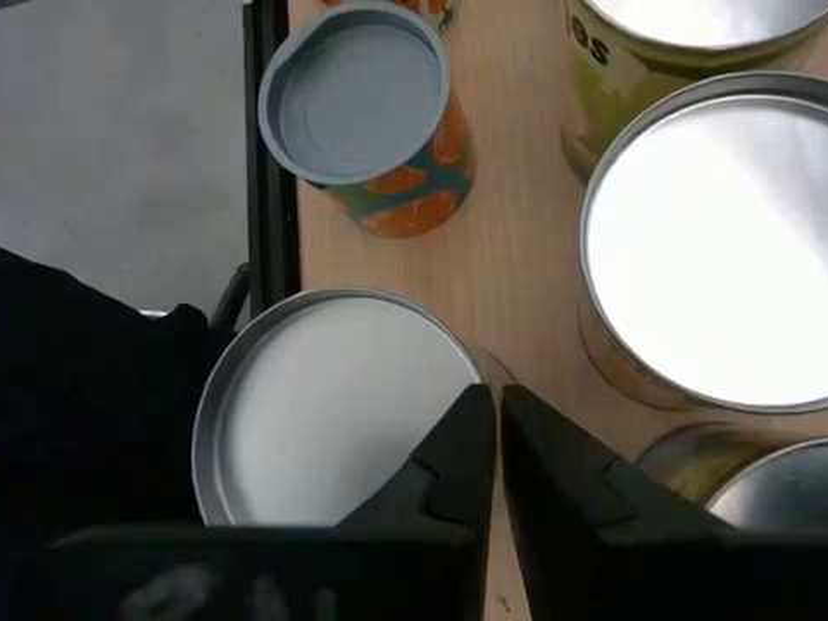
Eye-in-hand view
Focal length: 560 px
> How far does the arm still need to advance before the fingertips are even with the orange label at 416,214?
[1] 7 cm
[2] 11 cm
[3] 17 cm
[2] 11 cm
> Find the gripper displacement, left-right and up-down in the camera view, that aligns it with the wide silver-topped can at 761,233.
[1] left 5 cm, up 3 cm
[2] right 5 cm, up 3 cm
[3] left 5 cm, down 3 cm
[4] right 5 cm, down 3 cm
[2] right 5 cm, up 3 cm
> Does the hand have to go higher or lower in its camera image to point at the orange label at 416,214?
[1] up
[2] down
[1] up
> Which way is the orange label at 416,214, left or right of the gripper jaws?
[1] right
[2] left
[2] left
